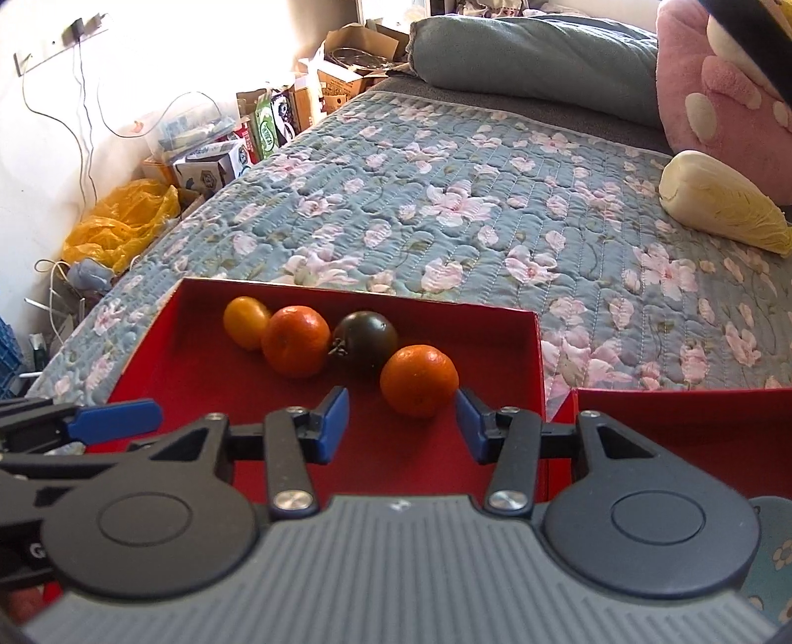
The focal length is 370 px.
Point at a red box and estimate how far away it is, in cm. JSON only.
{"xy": [197, 366], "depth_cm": 21.5}
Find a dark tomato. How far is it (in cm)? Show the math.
Position in the image: (366, 340)
Endpoints: (348, 366), (381, 314)
Size in the image = sqrt((381 - 348)**2 + (366 - 314)**2) = 62 px
True size ~ 3.3 cm
Depth = focal length * true size / size in the image = 370 * 3.3 / 62 = 19.7 cm
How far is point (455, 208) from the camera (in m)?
0.32
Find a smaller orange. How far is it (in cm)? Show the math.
Position in the image: (420, 380)
Endpoints: (395, 411), (442, 352)
Size in the image = sqrt((442 - 395)**2 + (411 - 352)**2) = 75 px
True size ~ 3.8 cm
Depth = focal length * true size / size in the image = 370 * 3.8 / 75 = 18.7 cm
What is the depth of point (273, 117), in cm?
123.4
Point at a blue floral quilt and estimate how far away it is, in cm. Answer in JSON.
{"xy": [470, 197], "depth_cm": 33.3}
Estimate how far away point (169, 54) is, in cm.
86.8
